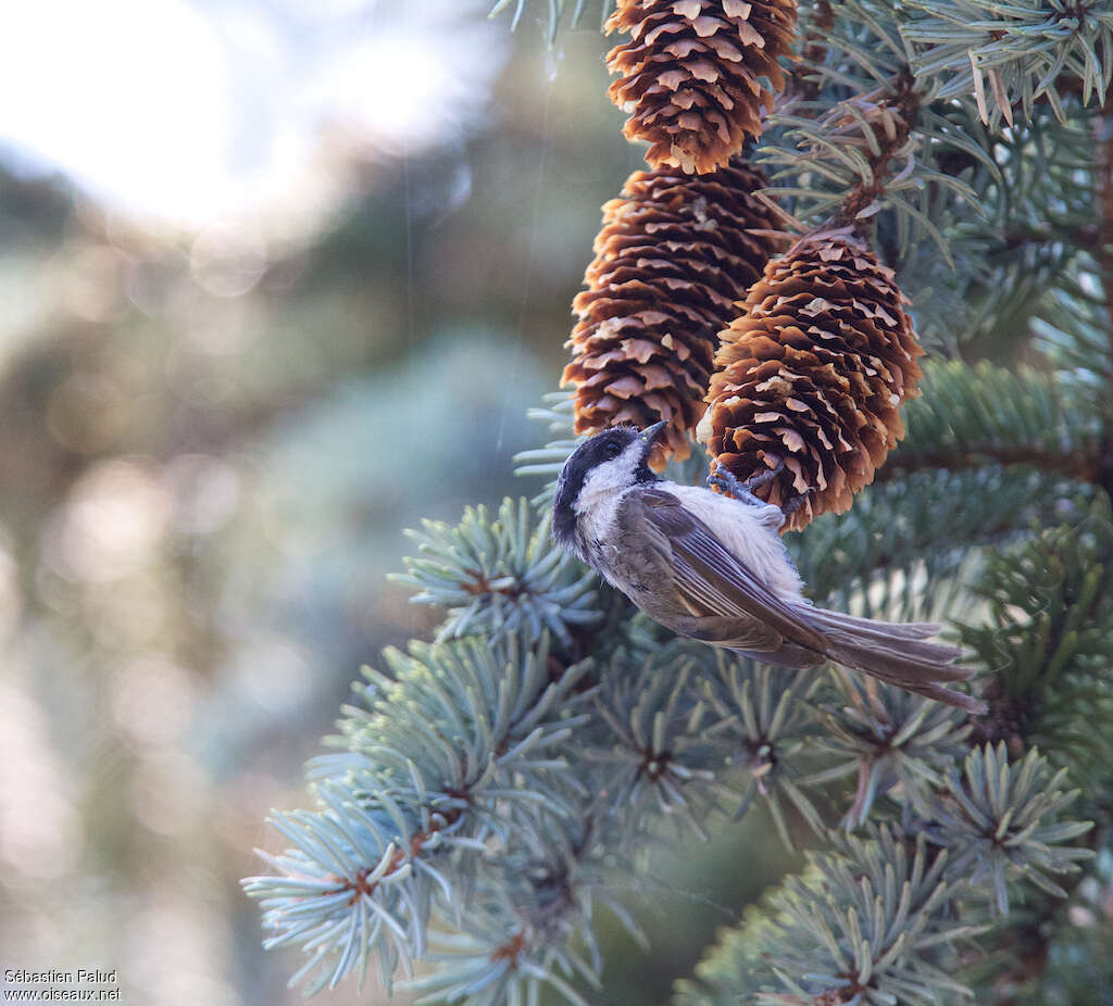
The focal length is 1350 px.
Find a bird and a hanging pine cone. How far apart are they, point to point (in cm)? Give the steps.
Bird: at (725, 567), depth ~ 31.4 cm
Hanging pine cone: at (664, 296), depth ~ 32.5 cm
Gap in the image plane ~ 6.6 cm
Depth gap = 32.5 - 31.4 = 1.1 cm
Straight-line distance = sqrt(gap in the image plane**2 + depth gap**2) = sqrt(6.6**2 + 1.1**2) = 6.7 cm
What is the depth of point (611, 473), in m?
0.32
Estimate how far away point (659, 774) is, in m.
0.35
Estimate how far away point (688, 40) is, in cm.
30.2
